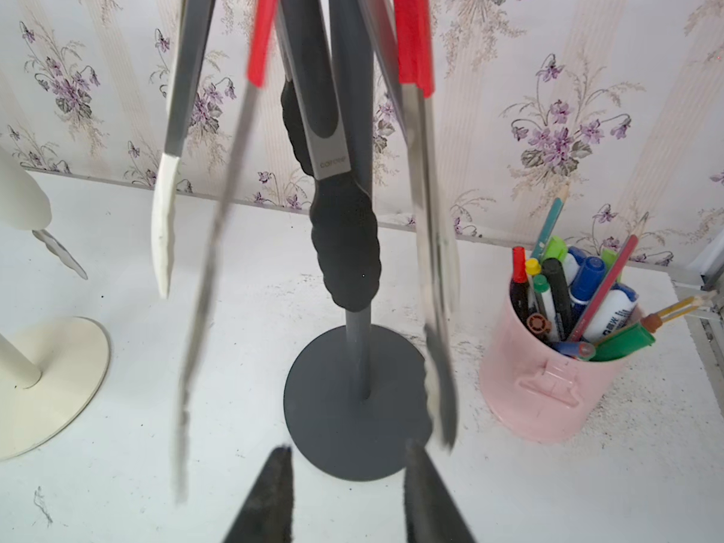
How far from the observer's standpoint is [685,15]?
360 millimetres

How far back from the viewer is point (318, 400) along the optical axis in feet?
1.234

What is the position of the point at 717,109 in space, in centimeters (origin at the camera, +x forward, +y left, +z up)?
(40.1, -34.8, 15.0)

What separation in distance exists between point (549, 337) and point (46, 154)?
2.563 ft

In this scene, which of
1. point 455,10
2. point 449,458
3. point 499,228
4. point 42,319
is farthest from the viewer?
point 499,228

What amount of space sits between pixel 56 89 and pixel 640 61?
0.742 meters

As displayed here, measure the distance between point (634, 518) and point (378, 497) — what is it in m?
0.189

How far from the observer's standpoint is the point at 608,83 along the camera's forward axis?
41.2cm

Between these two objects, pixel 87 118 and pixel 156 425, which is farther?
pixel 87 118

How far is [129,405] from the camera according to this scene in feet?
1.233

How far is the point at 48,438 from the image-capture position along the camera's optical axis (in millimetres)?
354

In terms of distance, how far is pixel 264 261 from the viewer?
49.4cm

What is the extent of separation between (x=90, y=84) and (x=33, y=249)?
22.8cm

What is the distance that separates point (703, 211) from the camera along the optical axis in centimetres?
46.9

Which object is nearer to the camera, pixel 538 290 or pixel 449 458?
pixel 538 290

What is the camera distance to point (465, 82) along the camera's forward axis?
44.6 centimetres

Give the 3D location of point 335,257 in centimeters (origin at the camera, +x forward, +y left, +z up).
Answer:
(20.3, 1.4, 0.7)

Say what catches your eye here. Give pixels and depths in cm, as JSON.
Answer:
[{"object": "pink pen cup", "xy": [548, 398], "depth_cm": 30.7}]
